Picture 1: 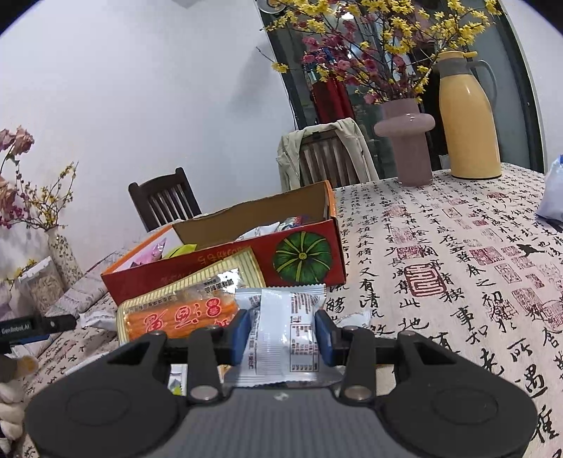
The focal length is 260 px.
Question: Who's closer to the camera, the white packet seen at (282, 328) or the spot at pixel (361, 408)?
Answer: The spot at pixel (361, 408).

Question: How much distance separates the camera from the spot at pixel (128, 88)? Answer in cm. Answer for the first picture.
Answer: 95.8 cm.

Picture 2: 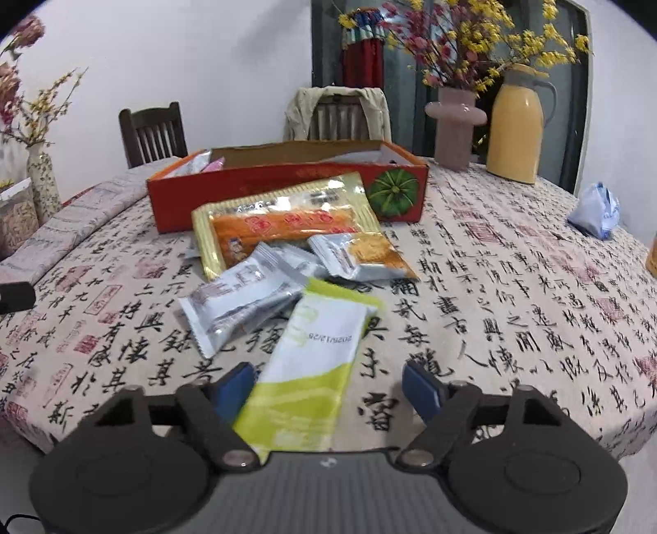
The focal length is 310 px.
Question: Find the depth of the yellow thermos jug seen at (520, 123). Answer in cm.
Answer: 53.2 cm.

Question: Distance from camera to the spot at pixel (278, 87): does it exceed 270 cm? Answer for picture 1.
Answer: Nope.

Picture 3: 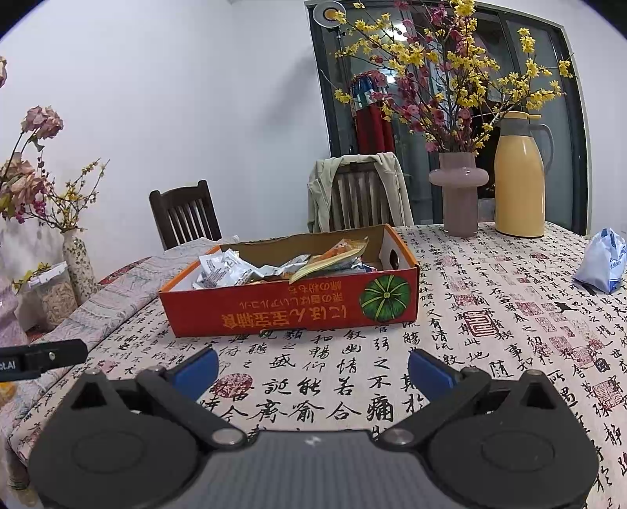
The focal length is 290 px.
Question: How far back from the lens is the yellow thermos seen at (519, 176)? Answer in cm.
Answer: 52.4 cm.

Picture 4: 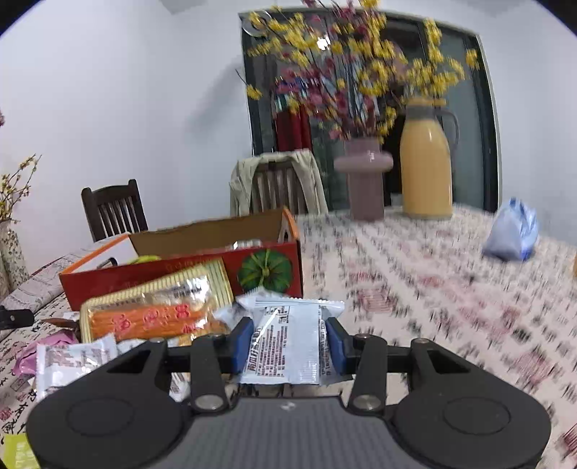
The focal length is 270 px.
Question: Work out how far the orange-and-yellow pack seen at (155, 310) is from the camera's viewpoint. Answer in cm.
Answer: 23.6 cm.

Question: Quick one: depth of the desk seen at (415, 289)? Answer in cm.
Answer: 28.7 cm.

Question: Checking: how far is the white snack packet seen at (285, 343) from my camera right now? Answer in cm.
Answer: 12.7 cm.

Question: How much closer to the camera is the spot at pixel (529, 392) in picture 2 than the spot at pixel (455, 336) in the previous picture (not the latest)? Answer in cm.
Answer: 21.4 cm.

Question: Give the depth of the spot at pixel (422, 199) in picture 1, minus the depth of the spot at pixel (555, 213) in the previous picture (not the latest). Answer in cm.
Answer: -148.5 cm.

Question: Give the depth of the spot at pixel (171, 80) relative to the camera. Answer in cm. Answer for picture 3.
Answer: 102.8 cm.

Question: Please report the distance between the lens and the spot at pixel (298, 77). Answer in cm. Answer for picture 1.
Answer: 174.9 cm.

